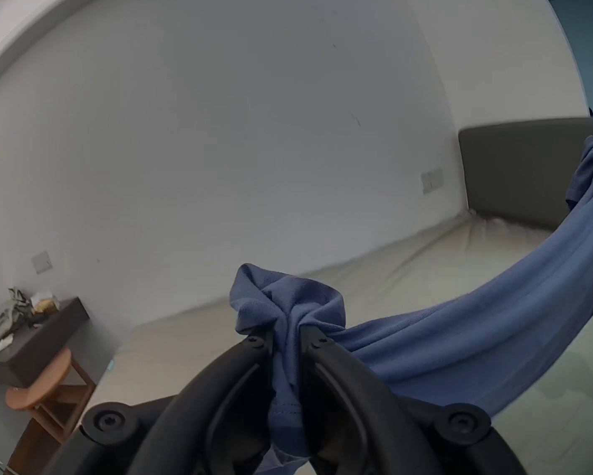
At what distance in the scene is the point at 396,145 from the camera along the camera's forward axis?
1058 mm

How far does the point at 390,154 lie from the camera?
106.2cm

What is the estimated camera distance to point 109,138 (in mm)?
765

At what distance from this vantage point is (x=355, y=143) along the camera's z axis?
1012 millimetres

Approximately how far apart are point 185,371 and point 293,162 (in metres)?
0.90

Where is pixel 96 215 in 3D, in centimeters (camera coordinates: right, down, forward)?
(-91.0, -8.9, 83.0)

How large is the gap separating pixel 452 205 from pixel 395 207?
443mm

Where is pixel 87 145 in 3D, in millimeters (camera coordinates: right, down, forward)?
(-948, -405, 742)

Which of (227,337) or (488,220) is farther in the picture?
(488,220)

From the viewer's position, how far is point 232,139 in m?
0.89

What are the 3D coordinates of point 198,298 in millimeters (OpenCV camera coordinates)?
(-454, 288, 1025)

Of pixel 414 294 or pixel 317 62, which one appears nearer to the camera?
pixel 414 294

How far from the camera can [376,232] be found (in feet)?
3.74

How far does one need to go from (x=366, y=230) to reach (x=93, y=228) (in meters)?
1.31

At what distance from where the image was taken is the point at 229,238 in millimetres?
991

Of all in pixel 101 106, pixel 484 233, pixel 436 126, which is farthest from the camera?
pixel 436 126

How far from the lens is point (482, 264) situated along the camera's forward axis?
735 millimetres

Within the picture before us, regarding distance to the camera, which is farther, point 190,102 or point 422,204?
point 422,204

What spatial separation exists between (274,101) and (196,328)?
100.5 centimetres

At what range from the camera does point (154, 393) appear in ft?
1.82

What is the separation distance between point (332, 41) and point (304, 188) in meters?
0.75

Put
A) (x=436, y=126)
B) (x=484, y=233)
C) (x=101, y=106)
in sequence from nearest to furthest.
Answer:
(x=101, y=106) → (x=484, y=233) → (x=436, y=126)

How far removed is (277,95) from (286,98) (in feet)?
0.14
